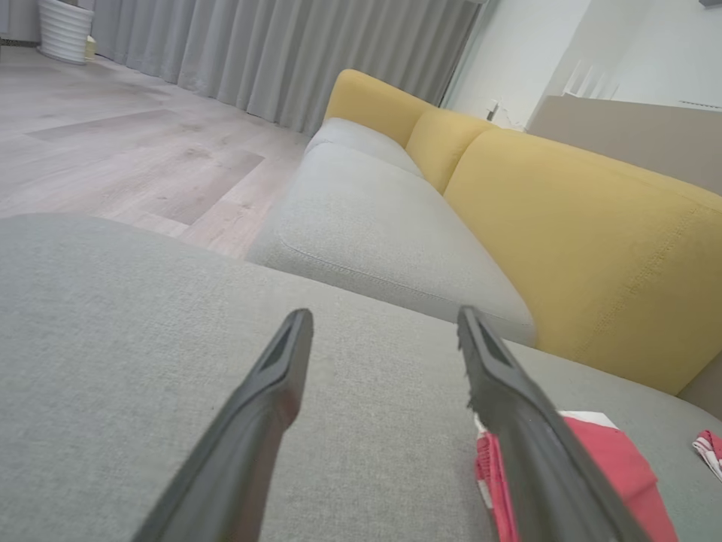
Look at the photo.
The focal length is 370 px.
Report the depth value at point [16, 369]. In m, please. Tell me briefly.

Looks like 0.218 m.

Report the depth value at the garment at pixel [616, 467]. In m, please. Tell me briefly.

Looks like 0.229 m.

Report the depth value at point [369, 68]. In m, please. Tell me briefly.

Looks like 3.391 m.

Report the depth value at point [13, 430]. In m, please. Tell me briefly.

Looks like 0.188 m.

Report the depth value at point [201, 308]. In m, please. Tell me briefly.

Looks like 0.323 m.

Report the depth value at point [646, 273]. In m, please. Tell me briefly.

Looks like 0.586 m.

